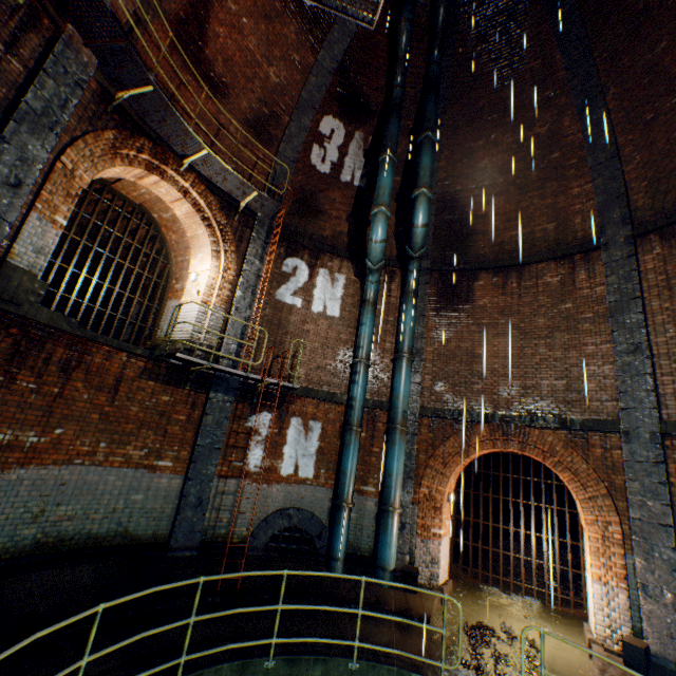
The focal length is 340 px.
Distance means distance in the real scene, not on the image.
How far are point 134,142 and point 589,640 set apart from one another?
48.1 ft

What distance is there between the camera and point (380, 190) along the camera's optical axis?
32.6ft

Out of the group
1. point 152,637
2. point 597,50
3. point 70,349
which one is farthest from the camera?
point 597,50

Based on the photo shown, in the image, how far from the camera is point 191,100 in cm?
902

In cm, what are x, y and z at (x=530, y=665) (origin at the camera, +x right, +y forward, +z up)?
(387, 679, -659)

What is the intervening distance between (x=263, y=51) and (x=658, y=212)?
11.7 metres

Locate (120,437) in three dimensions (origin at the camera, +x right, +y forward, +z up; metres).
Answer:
(-4.75, 7.39, -2.18)

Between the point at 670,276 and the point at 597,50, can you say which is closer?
the point at 670,276

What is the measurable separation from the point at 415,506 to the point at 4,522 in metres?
8.85

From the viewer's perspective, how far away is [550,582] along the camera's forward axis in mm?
12312

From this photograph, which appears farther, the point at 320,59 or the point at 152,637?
the point at 320,59

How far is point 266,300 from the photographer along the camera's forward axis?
1038 cm

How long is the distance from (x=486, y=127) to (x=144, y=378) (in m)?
13.1

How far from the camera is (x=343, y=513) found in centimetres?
902

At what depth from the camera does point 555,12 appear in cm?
952

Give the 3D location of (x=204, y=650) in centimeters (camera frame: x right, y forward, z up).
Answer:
(-211, 535, -494)

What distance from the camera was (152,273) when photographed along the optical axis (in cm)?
1108

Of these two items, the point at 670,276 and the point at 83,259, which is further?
the point at 83,259

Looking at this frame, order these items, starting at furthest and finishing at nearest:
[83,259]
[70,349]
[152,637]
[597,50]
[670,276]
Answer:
[83,259] → [597,50] → [670,276] → [70,349] → [152,637]

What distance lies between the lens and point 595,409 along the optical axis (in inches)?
328

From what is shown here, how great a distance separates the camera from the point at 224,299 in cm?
945

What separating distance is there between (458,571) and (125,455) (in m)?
10.5

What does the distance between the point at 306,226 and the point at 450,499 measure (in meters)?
9.63
